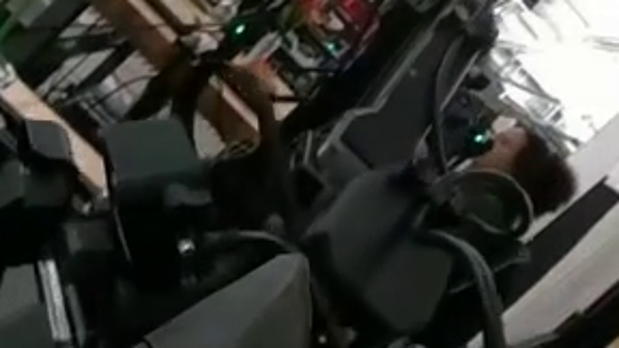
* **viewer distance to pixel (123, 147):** 0.280 metres
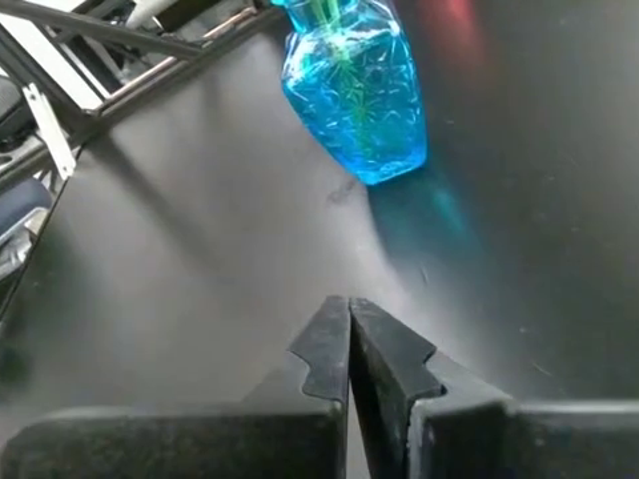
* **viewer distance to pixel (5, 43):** 0.587 metres
